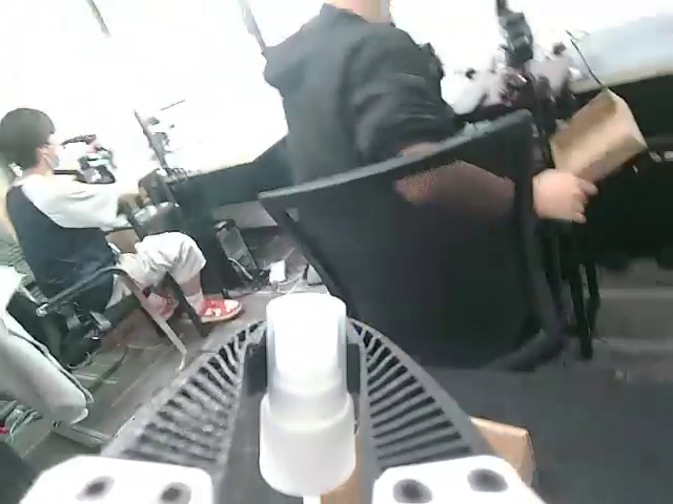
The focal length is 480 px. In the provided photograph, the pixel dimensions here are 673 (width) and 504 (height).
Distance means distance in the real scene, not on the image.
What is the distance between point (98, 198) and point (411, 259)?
1.498m

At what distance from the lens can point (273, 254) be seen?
102.79 inches

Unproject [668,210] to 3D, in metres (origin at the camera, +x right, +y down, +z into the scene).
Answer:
(1.024, -0.109, 1.446)

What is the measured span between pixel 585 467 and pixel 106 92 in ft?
8.848

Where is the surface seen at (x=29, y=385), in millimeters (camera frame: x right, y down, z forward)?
(-1041, 485, 1661)

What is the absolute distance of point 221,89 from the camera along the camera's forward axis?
2.348 metres

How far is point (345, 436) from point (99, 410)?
7.065 ft

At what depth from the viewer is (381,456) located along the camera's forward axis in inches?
3.34

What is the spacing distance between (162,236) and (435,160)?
1.688 m

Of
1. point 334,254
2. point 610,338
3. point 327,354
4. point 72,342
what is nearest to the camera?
point 327,354

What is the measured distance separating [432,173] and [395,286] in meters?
0.188

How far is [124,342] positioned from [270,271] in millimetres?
789

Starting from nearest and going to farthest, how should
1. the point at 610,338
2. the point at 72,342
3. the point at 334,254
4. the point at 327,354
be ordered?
the point at 327,354 < the point at 334,254 < the point at 610,338 < the point at 72,342

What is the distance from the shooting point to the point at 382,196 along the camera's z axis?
644mm

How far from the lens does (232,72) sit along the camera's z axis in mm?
2288

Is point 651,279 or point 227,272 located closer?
point 651,279

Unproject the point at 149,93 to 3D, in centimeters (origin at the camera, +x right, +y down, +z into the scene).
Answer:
(-93.8, -79.7, 249.9)

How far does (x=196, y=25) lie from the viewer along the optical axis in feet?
7.286

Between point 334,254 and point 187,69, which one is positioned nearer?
point 334,254

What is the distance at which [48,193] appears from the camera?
5.626 feet

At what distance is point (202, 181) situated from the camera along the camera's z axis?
2215 millimetres

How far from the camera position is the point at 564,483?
16.04 inches

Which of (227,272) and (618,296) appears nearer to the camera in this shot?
(618,296)
